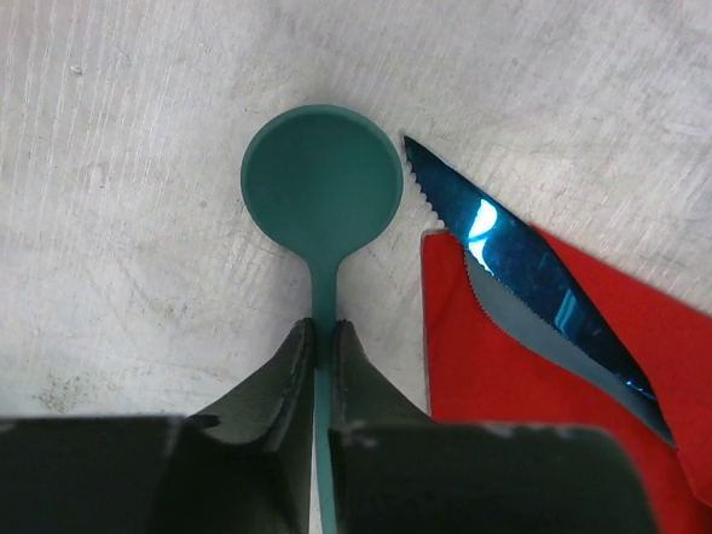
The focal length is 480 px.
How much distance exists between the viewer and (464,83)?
125mm

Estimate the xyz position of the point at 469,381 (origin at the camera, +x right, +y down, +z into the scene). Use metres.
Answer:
(0.037, 0.038, 0.156)

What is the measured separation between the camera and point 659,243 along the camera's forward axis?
0.141 meters

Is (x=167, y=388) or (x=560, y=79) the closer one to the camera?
(x=560, y=79)

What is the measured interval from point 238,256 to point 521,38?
0.318ft

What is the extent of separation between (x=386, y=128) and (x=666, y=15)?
0.074 metres

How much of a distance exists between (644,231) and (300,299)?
10.4 centimetres

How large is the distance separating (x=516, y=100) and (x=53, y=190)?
0.432 ft

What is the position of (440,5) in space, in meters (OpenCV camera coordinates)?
(0.021, -0.065, 0.118)

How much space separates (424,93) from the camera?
126mm

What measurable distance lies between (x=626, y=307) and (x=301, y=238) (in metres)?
0.101

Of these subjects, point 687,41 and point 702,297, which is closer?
point 687,41

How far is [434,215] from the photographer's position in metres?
0.138

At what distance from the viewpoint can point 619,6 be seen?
0.118 metres

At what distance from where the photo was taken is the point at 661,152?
0.132 metres

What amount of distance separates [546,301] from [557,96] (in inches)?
2.29

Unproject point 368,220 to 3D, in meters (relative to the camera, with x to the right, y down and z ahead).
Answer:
(0.003, -0.013, 0.130)

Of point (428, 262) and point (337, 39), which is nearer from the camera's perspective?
point (337, 39)

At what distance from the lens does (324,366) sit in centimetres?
10.8

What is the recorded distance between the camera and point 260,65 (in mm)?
123

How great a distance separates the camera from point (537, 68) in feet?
0.405
